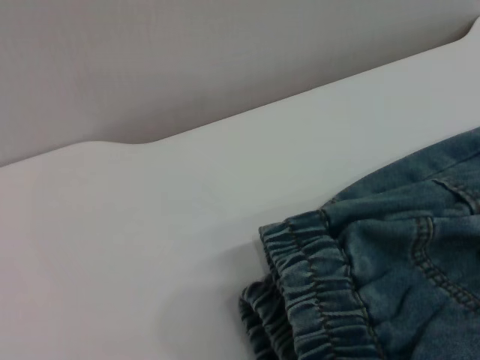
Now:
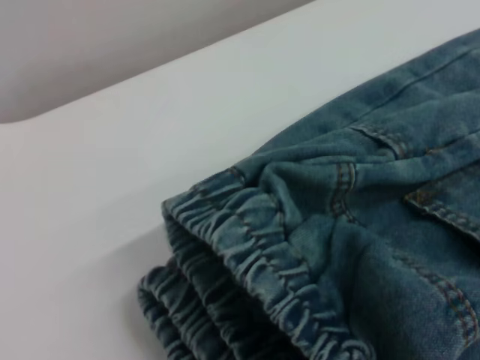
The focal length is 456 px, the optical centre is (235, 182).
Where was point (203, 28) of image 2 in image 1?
[297, 74]
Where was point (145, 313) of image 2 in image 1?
[243, 320]
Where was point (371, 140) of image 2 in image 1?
[451, 194]
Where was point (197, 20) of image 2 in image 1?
[293, 67]
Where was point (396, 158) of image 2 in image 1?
[471, 213]
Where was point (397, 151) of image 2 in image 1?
[473, 206]
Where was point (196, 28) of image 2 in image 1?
[291, 73]
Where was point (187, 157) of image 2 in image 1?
[278, 188]
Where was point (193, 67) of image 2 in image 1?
[286, 108]
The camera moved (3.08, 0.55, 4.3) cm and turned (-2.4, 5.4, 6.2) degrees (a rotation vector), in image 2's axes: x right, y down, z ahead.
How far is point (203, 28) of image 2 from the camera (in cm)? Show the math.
In image 1: (297, 74)
Lens distortion: small
With the camera's turn undone = (297, 74) rotated by (2.4, -5.4, -6.2) degrees = (241, 51)
Parallax in x = 241 - 203 = 38 px
Pixels from centre = 241 - 235 = 6 px
Depth = (focal length * move right - pixels from centre * move ahead) / parallax = (456 * 3.08 - 6 * 4.3) / 38 = (1404.48 - 25.8) / 38 = 1378.68 / 38 = 36.3 cm
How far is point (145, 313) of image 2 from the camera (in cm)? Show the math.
In image 1: (243, 320)
Lens distortion: small
With the camera's turn undone = (243, 320) rotated by (2.4, -5.4, -6.2) degrees = (214, 300)
Parallax in x = 214 - 145 = 69 px
Pixels from centre = 214 - 235 = -21 px
Depth = (focal length * move right - pixels from centre * move ahead) / parallax = (456 * 3.08 - (-21) * 4.3) / 69 = (1404.48 - (-90.3)) / 69 = 1494.78 / 69 = 21.7 cm
